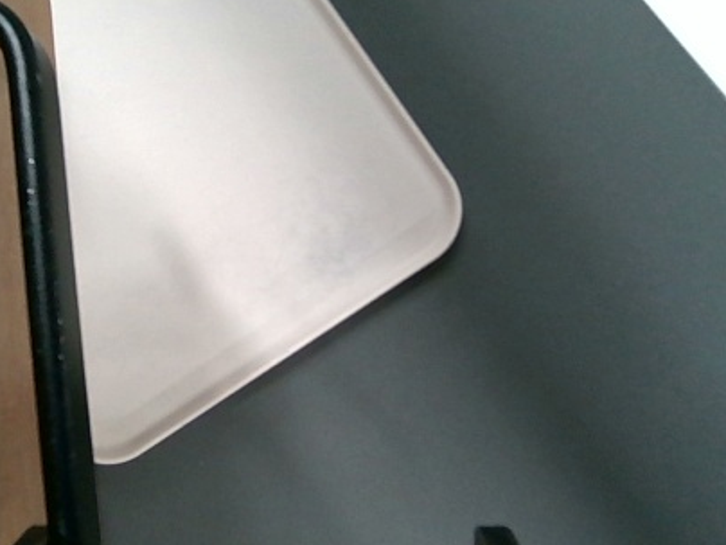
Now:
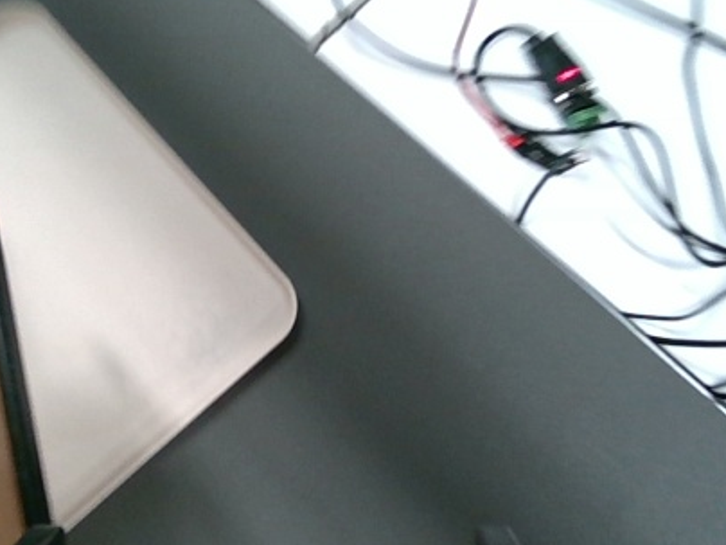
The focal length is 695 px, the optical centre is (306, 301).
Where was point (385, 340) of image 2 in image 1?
[570, 279]
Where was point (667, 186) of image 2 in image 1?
out of view
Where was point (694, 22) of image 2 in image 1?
out of view
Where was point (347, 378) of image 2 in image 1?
[513, 322]
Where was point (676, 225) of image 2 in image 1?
out of view
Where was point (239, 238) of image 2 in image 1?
[394, 112]
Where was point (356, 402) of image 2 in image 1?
[520, 354]
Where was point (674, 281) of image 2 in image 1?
out of view
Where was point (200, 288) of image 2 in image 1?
[332, 173]
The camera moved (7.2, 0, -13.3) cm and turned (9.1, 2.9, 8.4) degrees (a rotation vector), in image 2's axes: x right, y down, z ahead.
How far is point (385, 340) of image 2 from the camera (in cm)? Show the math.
Same point in image 1: (570, 279)
Lens distortion: small
With the camera's turn undone = (570, 279) rotated by (-9.1, -2.9, -8.4) degrees = (533, 353)
Parallax in x = 533 - 385 = 148 px
Pixels from centre = 533 - 306 = 227 px
Depth = (focal length * move right - pixels from centre * move ahead) / parallax = (695 * 7.2 - 227 * (-13.3)) / 148 = (5004 - (-3019.1)) / 148 = 8023.1 / 148 = 54.2 cm
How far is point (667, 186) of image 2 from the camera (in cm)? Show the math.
Same point in image 1: out of view, so can't triangulate
Depth ~ 57.4 cm
